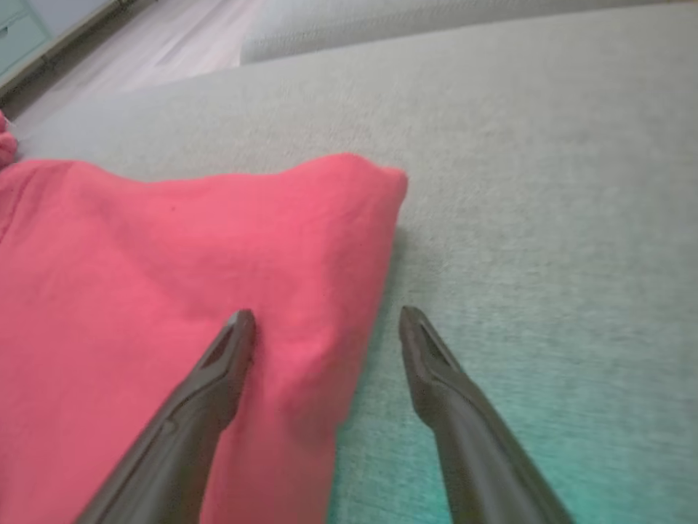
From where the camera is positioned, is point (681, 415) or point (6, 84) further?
point (6, 84)

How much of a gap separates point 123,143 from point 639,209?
13.28 inches

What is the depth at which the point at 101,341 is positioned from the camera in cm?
11.4

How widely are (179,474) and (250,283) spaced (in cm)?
5.9

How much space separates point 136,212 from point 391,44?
0.240 metres

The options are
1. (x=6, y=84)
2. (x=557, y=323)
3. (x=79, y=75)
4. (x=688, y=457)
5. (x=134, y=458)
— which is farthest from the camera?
(x=79, y=75)

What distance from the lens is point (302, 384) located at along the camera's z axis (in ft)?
0.301

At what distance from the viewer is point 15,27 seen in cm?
165.7

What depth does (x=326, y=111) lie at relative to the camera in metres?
0.234

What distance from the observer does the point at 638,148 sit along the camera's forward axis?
0.156 meters

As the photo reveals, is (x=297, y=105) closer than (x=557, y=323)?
No

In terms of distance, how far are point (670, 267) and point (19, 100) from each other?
275.5 cm

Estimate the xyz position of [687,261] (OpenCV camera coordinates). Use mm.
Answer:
(111, 0, 122)

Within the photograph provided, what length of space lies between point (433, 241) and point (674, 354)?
0.270ft

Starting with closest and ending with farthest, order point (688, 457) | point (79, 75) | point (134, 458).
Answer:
point (134, 458) < point (688, 457) < point (79, 75)

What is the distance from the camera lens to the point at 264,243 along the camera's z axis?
0.111 m

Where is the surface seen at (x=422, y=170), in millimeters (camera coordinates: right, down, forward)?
(34, -43, 175)

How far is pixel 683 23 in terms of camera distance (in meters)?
0.220

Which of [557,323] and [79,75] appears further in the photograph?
[79,75]

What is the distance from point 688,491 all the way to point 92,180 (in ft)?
0.783

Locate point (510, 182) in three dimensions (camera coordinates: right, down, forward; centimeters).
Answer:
(6.8, -3.3, 15.9)

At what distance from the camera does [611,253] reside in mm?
130

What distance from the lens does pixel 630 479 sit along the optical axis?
92 mm
